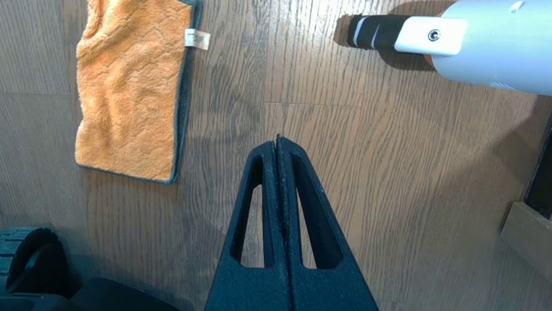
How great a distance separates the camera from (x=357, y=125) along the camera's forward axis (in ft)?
1.60

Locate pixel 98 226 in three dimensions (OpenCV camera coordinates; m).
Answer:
(-0.264, 0.106, 0.522)

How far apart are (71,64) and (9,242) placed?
0.24m

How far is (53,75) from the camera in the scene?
44.7 cm

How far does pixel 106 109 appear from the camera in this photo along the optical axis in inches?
17.88

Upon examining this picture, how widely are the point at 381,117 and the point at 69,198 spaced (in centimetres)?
44.8

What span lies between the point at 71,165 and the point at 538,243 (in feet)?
2.08

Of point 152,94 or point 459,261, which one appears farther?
point 459,261

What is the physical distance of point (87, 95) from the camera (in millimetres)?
445

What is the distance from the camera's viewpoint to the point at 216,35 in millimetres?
439

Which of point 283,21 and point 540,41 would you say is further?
point 283,21

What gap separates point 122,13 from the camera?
0.41 metres

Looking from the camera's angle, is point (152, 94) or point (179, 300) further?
point (179, 300)

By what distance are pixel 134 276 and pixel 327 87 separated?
0.41 meters

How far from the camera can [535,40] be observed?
11.04 inches

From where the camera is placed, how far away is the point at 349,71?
46.2cm

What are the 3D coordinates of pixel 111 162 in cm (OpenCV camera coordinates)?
(-22.4, 0.9, 48.1)

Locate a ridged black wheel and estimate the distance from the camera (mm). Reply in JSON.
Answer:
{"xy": [10, 253], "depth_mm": 424}
